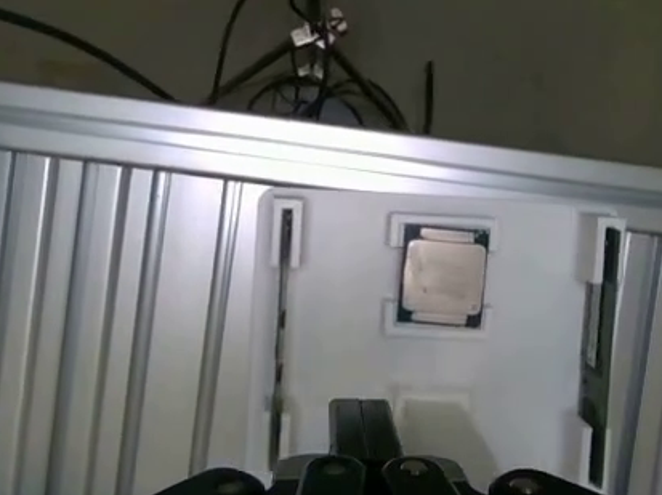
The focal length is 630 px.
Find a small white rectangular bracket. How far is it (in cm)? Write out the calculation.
Pixel: (595, 225)
Edges: (598, 282), (604, 215)
Size in pixels = √((604 - 598)² + (282 - 215)²) = 67 px
Physical size ≈ 3.4 cm
Depth = focal length × physical size / size in pixels = 630 × 3.4 / 67 = 32.0 cm
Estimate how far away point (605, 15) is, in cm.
120.5
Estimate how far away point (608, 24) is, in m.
1.204
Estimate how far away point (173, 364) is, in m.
0.345
